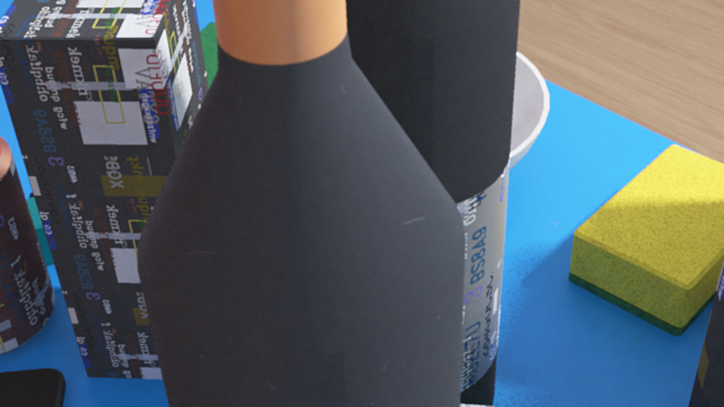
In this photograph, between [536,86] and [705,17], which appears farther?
[705,17]

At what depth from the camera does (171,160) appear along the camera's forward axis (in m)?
0.459

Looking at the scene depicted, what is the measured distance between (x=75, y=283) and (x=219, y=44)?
30.3 cm

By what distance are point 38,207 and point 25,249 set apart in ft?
0.254

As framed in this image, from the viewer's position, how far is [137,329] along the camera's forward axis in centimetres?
52.8

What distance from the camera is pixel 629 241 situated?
0.568 m

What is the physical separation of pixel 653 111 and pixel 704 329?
1303 mm

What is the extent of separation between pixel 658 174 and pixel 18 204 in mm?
359

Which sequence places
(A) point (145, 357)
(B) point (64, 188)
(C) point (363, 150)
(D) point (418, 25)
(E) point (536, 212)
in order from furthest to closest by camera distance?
(E) point (536, 212) → (A) point (145, 357) → (B) point (64, 188) → (D) point (418, 25) → (C) point (363, 150)

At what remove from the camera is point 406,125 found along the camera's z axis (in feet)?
1.259

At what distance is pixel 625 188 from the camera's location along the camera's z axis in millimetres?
603

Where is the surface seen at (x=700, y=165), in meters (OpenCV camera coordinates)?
(0.201, -0.022, 0.617)

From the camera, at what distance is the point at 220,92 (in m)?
0.243

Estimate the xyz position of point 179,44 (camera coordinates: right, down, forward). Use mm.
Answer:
(-81, -70, 461)

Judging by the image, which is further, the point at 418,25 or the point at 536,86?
the point at 536,86

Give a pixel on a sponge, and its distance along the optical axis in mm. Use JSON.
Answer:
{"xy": [657, 241], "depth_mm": 566}

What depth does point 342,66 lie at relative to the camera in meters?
0.239

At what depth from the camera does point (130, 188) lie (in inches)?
18.51
